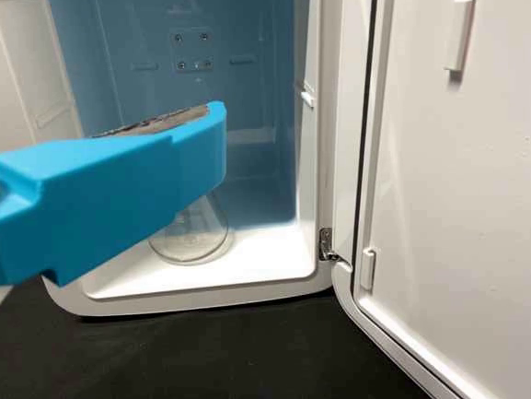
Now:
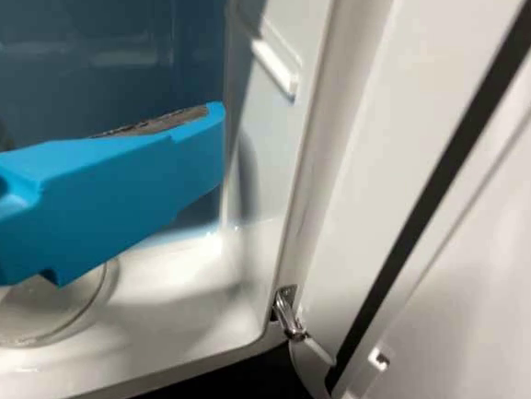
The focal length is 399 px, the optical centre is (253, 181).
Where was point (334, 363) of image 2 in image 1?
[351, 269]
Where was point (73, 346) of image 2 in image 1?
[206, 268]
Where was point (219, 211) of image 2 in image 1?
[295, 210]
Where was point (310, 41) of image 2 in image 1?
[315, 82]
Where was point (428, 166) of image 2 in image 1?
[360, 123]
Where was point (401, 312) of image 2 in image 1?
[372, 212]
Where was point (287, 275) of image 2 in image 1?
[324, 219]
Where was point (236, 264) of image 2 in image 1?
[303, 237]
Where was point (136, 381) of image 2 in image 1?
[238, 286]
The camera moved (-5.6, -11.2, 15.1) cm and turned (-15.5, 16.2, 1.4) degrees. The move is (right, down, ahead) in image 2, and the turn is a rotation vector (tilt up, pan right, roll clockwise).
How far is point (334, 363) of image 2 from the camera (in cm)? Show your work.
Match in image 1: (351, 269)
Lens distortion: small
Corrected for the turn = (351, 269) rotated by (15.5, -16.2, -1.4) degrees = (236, 157)
Disparity in y = 157 − 363 = -206 px
Pixels from centre = 157 − 181 = -24 px
Depth = (focal length × move down − pixels from centre × move ahead) ÷ disparity = (399 × (-11.2) − (-24) × 15.1) ÷ (-206) = (-4468.8 − (-362.4)) ÷ (-206) = -4106.4 ÷ (-206) = 19.9 cm
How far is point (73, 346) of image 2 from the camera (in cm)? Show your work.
Match in image 1: (206, 268)
Lens distortion: small
Corrected for the turn = (206, 268) rotated by (15.5, -16.2, -1.4) degrees = (87, 163)
Disparity in y = 163 − 346 = -183 px
Pixels from centre = 163 − 181 = -18 px
Depth = (focal length × move down − pixels from centre × move ahead) ÷ disparity = (399 × (-11.2) − (-18) × 15.1) ÷ (-183) = (-4468.8 − (-271.8)) ÷ (-183) = -4197 ÷ (-183) = 22.9 cm
